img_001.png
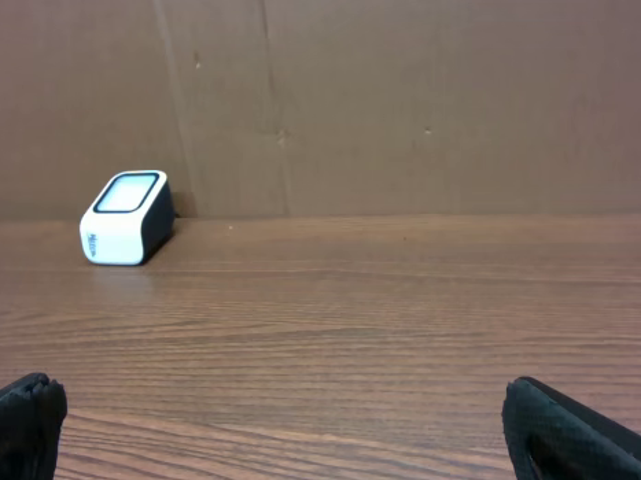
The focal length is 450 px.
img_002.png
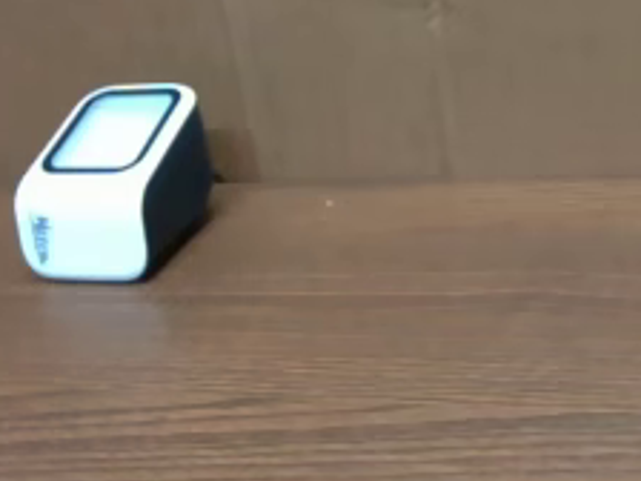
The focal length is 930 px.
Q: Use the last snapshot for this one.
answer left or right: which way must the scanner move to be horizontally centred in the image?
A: Right
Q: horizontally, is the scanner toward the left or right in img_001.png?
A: Left
